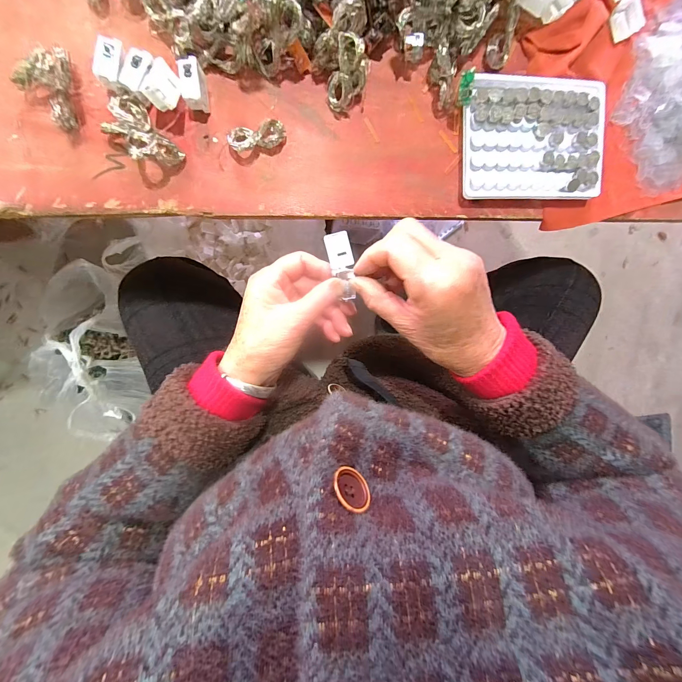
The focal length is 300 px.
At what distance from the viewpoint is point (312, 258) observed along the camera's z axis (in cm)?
25.7

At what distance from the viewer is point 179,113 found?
229 mm

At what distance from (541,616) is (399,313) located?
17.3 cm

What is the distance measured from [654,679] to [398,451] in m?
0.13

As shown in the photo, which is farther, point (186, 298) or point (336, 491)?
point (186, 298)

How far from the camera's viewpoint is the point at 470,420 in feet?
1.07

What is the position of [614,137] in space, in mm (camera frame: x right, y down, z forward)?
(257, -191, 285)

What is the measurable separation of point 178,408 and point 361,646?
0.18m

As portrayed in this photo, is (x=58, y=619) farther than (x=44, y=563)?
No

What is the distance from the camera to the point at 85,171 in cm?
22.5

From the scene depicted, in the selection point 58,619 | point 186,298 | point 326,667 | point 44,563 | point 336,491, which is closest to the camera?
point 326,667

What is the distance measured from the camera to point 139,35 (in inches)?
8.74

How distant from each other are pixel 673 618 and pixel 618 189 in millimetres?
335

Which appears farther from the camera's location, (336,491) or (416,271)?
(416,271)

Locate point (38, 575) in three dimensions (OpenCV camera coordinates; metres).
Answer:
(-0.209, 0.162, 0.209)

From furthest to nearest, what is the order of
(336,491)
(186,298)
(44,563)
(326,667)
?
(186,298) > (44,563) > (336,491) > (326,667)

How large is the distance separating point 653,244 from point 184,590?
1.30 m

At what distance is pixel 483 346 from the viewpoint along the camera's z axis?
222mm

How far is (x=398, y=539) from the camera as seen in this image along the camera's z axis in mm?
139

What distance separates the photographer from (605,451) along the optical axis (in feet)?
0.79

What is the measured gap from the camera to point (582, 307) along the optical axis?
37.2 cm

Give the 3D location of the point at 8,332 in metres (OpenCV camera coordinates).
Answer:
(-0.782, -0.020, 0.712)

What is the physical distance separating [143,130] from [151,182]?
33 millimetres
